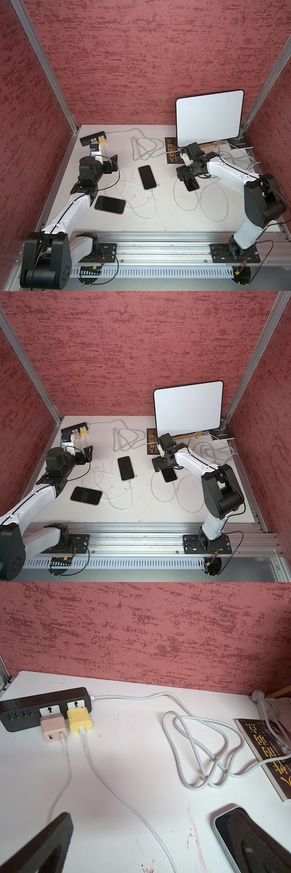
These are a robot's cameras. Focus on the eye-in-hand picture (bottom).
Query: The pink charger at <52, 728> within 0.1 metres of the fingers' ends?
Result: no
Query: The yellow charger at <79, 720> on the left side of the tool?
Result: yes
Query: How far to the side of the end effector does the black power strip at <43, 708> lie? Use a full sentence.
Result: Centering the tool tip on the black power strip at <43, 708> calls for a sideways translation of 0.205 metres to the left.
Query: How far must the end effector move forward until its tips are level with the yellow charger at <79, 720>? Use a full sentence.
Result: Along where the gripper points, the separation between its tips and the yellow charger at <79, 720> is 0.235 metres.
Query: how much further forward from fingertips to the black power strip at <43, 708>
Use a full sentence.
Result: The approach-axis offset between the TCP and the black power strip at <43, 708> is 0.232 metres.
